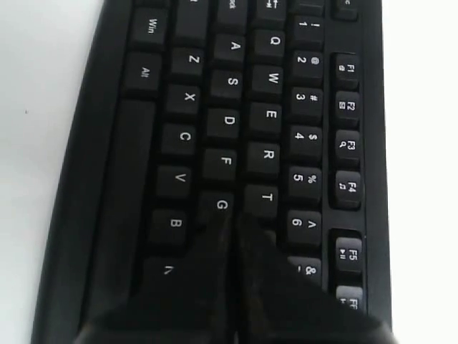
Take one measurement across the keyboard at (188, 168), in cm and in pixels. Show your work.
Real size ≈ 14.3 cm
Opposite edges: (61, 172), (384, 162)
Size in pixels = √((384 − 61)² + (172 − 162)²) = 323 px
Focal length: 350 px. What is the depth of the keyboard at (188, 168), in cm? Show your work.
Depth = focal length × real size / size in pixels = 350 × 14.3 / 323 = 15.5 cm
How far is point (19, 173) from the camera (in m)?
0.162
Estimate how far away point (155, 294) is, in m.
0.066
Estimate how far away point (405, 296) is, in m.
0.164
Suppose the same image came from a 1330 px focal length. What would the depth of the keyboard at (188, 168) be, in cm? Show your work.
Depth = focal length × real size / size in pixels = 1330 × 14.3 / 323 = 58.9 cm
